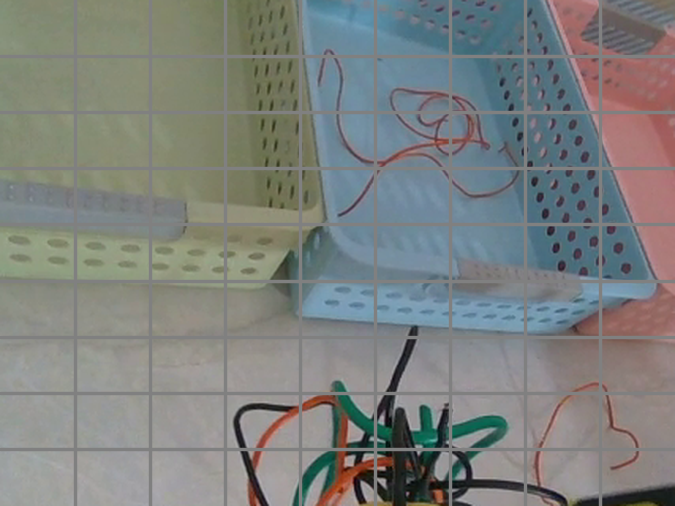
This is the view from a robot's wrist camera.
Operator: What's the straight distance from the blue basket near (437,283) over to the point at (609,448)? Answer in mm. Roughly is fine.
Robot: It comes to 181 mm.
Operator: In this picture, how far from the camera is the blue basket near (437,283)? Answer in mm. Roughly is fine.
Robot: Roughly 308 mm.
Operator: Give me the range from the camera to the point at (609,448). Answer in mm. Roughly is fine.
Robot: I'd estimate 377 mm.
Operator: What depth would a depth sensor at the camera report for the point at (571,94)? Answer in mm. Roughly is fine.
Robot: The depth is 439 mm.
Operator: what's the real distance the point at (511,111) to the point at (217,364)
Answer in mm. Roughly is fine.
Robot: Approximately 319 mm.
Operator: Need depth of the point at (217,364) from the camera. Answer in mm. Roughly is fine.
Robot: Its depth is about 317 mm.
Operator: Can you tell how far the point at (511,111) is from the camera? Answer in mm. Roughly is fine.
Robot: Looks like 498 mm.
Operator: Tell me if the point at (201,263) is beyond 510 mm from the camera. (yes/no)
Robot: no
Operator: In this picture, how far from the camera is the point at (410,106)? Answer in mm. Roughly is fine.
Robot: Approximately 480 mm.
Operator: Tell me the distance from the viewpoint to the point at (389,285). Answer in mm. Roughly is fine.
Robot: About 314 mm from the camera.
